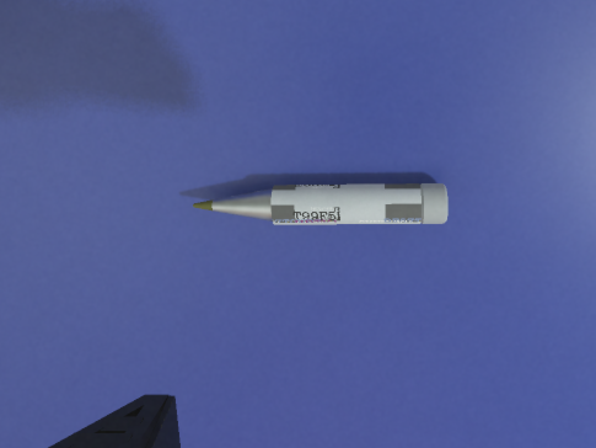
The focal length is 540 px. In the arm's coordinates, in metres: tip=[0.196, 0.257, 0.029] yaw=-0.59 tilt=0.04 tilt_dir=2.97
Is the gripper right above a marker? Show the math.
Marker: at (339, 203)
Spot straight below the gripper: (382, 198)
Offset right in the image ≈ -0.018 m
Offset up in the image ≈ -0.002 m
Image right, in the arm's axes = (cos(yaw), sin(yaw)) = (cos(-0.59), sin(-0.59)) = (0.831, -0.556)
Image up, in the arm's axes = (-sin(yaw), cos(yaw)) = (0.556, 0.831)
Move = offset right × image right + offset up × image up = -0.018 × (0.831, -0.556) + (-0.002) × (0.556, 0.831) = (-0.016, 0.008) m
New position = tip + move = (0.196, 0.257) + (-0.016, 0.008) = (0.180, 0.265) m
Distance to move = √((-0.016)² + 0.008²) = 0.018 m
Lined up (within 0.02 m)? 0.018 < 0.02, so yes
